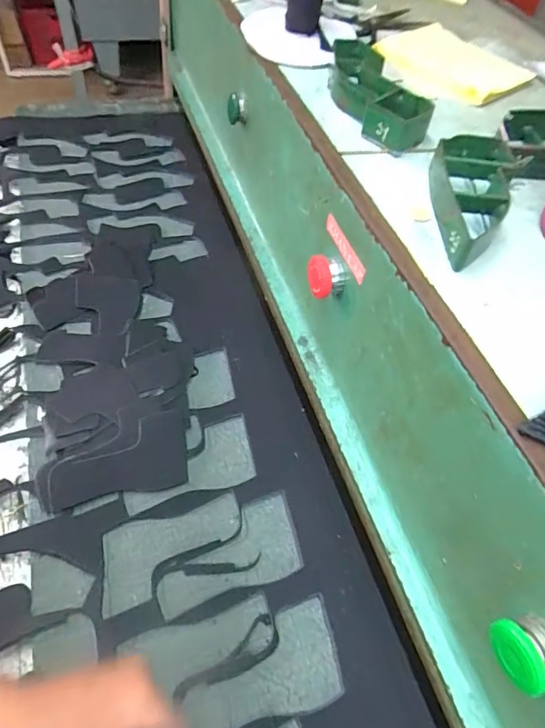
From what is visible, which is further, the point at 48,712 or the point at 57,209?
the point at 57,209

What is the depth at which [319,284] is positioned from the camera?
1.443 ft

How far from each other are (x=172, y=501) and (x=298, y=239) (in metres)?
0.33

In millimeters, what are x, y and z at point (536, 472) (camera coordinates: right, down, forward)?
(147, 60, 263)

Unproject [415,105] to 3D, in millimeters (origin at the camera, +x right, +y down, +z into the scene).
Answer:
(136, -245, 448)

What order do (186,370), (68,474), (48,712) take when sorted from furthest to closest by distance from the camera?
(186,370) → (68,474) → (48,712)

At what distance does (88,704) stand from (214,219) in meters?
0.66

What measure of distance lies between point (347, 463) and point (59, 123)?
0.94 m

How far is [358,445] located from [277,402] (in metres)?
0.15

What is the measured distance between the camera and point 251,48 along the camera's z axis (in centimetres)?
53.3

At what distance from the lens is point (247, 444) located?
1.900ft

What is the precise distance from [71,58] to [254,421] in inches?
41.69

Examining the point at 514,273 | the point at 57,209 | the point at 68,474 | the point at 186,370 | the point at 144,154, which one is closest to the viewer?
the point at 514,273

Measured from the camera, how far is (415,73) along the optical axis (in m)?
0.54

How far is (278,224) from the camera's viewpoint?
1.947 ft

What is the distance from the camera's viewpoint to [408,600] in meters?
0.40

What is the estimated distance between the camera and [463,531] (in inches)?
13.44

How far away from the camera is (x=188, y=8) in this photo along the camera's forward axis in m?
0.73

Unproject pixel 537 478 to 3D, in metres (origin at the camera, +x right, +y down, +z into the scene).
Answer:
(0.148, 0.064, 0.264)

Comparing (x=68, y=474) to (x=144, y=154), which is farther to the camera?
(x=144, y=154)

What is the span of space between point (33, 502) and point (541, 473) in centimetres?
51.1

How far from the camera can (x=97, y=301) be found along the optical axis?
724 millimetres

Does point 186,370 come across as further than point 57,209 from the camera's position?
No
